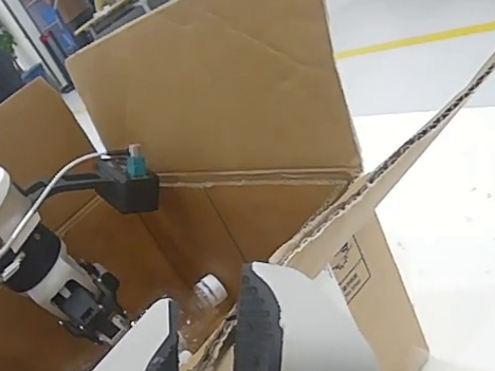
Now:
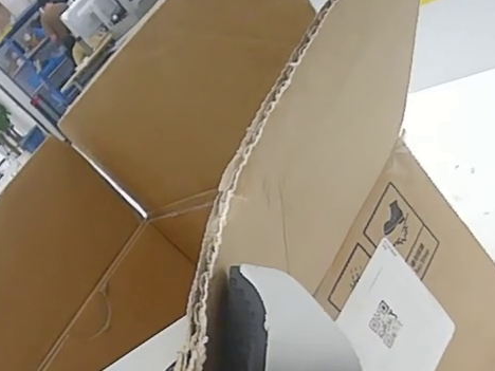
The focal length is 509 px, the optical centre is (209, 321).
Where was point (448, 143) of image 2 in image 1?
[465, 167]
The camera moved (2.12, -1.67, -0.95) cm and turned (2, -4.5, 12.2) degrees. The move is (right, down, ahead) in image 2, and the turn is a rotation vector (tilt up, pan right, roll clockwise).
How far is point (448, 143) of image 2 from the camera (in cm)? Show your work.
In image 1: (465, 167)
Lens distortion: too large to triangulate
Depth by eye ~ 50.8 cm
